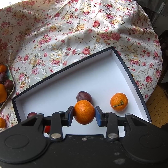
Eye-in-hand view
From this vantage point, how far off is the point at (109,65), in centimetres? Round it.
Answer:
25 cm
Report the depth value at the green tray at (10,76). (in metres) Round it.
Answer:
0.30 m
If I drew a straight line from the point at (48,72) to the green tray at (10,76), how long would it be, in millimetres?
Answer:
186 mm
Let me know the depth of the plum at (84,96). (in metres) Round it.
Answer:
0.21 m
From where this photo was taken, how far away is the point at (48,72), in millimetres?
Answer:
270 mm
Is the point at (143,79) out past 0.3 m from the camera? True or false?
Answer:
false
